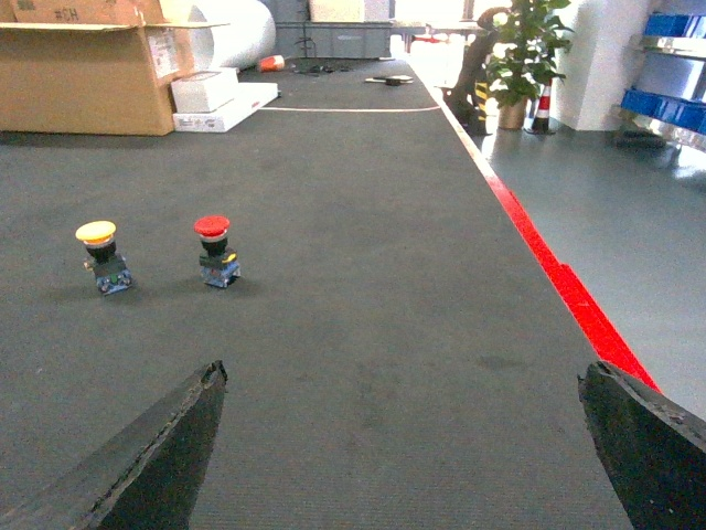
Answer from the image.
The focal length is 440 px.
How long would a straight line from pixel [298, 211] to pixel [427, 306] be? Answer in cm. 32.6
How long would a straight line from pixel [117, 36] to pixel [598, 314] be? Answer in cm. 113.2
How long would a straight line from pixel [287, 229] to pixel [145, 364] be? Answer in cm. 31.4
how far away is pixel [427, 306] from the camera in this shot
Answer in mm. 498
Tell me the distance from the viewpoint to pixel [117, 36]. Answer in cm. 100.7
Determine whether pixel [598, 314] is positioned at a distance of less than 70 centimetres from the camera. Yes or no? yes
